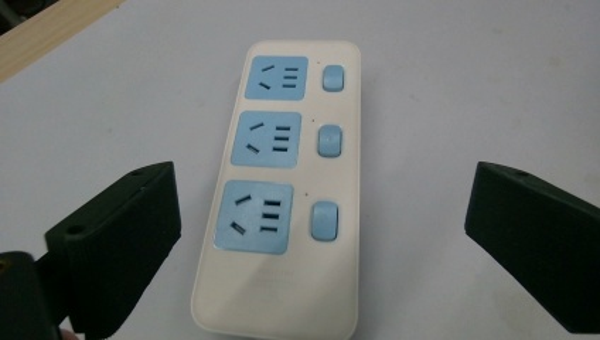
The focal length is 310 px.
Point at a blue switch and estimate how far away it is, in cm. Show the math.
Location: (323, 231)
Edge pixels: (324, 201), (324, 241)
Apparent size = 241 - 201 = 40 px
Physical size: about 1.8 cm
Depth = focal length * physical size / apparent size = 310 * 1.8 / 40 = 13.9 cm
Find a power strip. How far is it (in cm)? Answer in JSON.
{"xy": [276, 289], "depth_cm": 13.0}
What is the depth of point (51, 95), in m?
0.226
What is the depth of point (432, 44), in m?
0.219
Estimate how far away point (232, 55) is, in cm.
23.1
